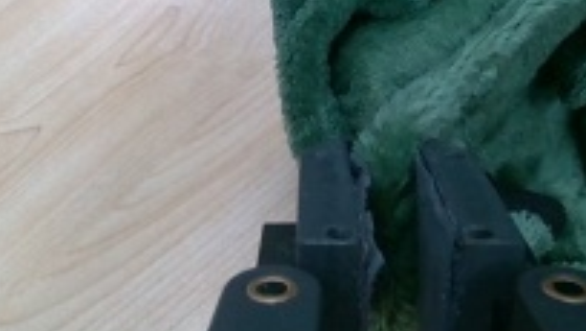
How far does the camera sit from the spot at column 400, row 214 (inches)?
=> The depth is 3.8 in.
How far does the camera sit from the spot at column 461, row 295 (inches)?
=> The depth is 3.0 in.
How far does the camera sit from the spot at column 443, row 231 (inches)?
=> The depth is 3.1 in.
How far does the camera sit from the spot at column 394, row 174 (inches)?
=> The depth is 3.8 in.
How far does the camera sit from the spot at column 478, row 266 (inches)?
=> The depth is 2.9 in.
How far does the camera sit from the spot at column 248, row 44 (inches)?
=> The depth is 9.8 in.
